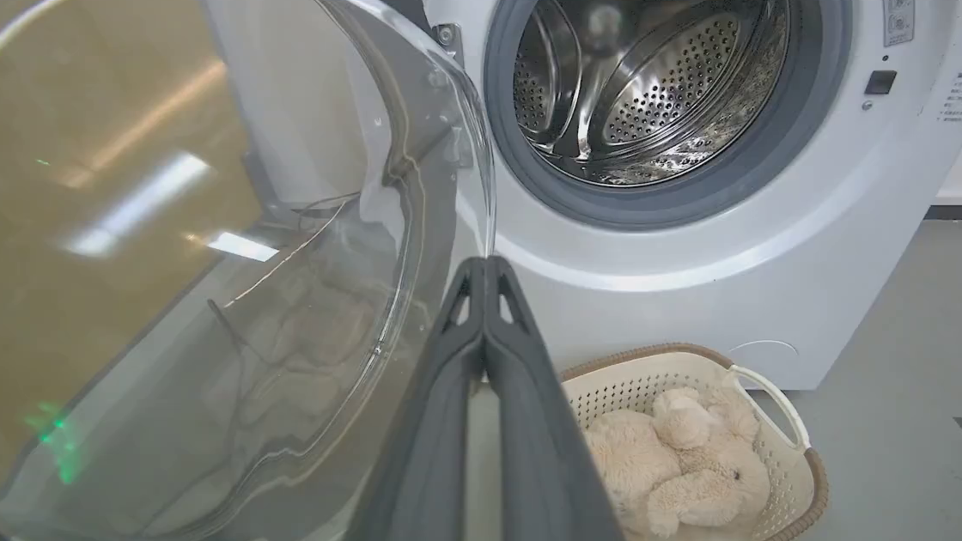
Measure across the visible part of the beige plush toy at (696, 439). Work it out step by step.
Actual span ≈ 16.4 cm
Edges: (687, 388), (712, 526)
Span in pixels = sqrt((712 - 687)^2 + (526 - 388)^2) = 140 px
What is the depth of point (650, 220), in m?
0.49
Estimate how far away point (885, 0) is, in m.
0.34
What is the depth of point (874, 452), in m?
0.57
